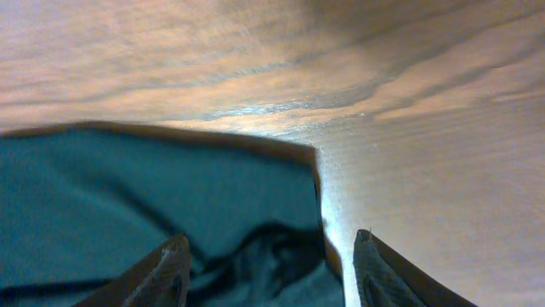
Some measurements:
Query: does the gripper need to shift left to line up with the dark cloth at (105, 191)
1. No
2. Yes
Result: 2
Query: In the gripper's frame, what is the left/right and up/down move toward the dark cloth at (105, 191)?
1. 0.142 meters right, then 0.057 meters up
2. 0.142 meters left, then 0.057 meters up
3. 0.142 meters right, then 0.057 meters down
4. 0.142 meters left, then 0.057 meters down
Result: 4
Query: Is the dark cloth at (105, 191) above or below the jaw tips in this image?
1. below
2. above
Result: 2
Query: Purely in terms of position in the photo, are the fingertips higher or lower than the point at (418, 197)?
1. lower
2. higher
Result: 1
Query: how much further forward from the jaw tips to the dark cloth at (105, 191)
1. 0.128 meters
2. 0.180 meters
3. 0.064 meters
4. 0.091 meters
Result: 1
